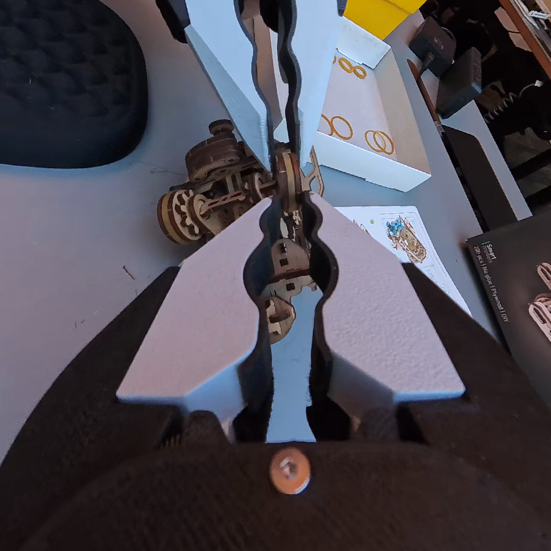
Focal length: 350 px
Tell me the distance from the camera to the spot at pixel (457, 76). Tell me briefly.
Around 442 mm.
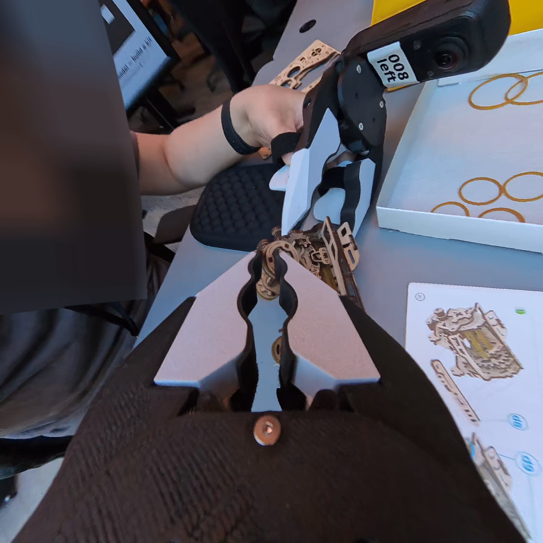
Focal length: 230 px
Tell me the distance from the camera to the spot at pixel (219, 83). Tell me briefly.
Around 2267 mm.
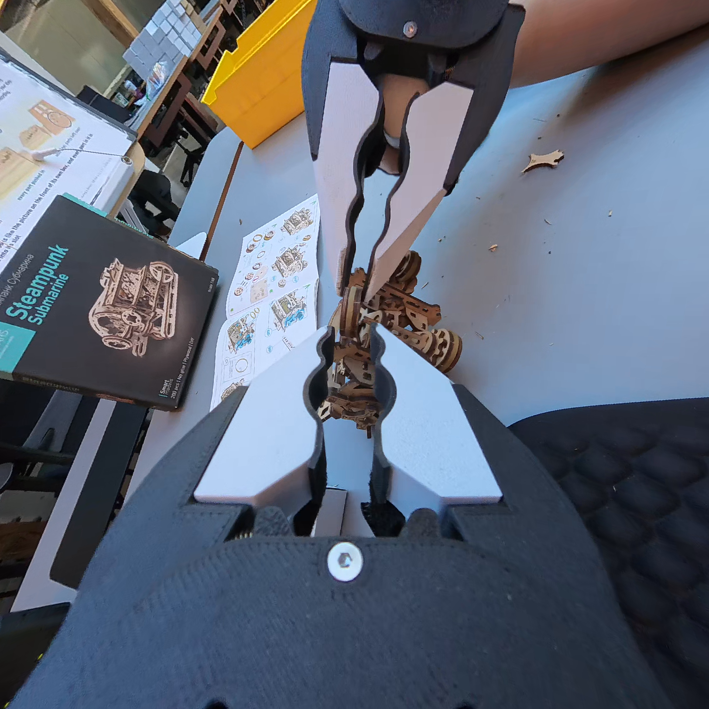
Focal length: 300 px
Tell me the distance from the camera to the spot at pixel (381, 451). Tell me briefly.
Around 74 mm.
